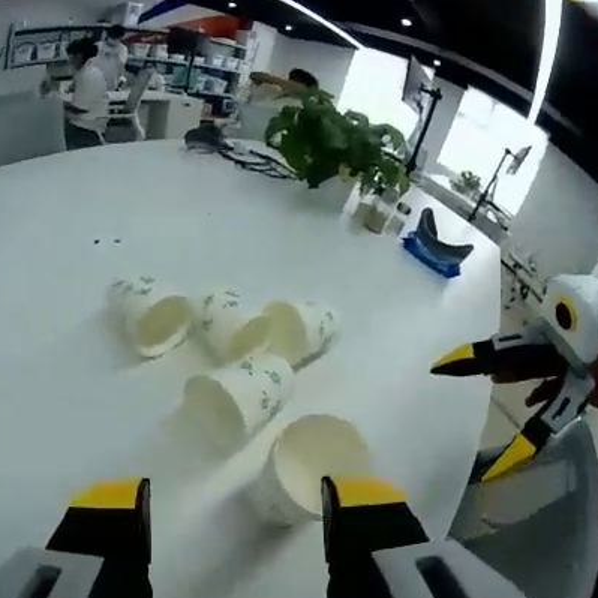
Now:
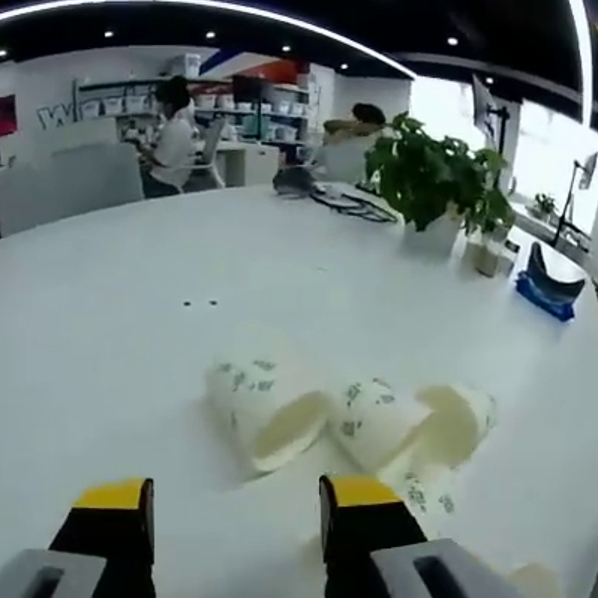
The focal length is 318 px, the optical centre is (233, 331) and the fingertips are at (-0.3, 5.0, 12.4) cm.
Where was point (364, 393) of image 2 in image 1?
[216, 300]
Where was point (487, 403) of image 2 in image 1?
[322, 317]
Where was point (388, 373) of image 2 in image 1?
[241, 290]
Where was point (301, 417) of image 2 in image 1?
[172, 316]
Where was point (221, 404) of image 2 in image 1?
[116, 312]
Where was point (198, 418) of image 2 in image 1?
[99, 325]
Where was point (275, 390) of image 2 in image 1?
[150, 294]
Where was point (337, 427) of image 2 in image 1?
[199, 326]
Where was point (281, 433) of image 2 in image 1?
[158, 327]
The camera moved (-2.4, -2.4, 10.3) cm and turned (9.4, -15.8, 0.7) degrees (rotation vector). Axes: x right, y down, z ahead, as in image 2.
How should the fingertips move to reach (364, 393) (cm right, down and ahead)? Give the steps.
In image 1: (216, 300)
Lens distortion: too large to triangulate
Depth ≈ 22.0 cm
Right of the camera ≈ 9.8 cm
Down from the camera ≈ 4.6 cm
Offset = (right, down, depth) - fingertips = (9.8, 4.6, 22.0) - (-0.3, 5.0, 12.4) = (10.1, -0.4, 9.6) cm
Would the fingertips close on that exact spot? no
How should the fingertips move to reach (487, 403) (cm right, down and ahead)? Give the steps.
In image 1: (322, 317)
Lens distortion: too large to triangulate
Depth ≈ 20.3 cm
Right of the camera ≈ 21.9 cm
Down from the camera ≈ 6.2 cm
Offset = (right, down, depth) - fingertips = (21.9, 6.2, 20.3) - (-0.3, 5.0, 12.4) = (22.2, 1.2, 7.9) cm
Would the fingertips close on that exact spot? no
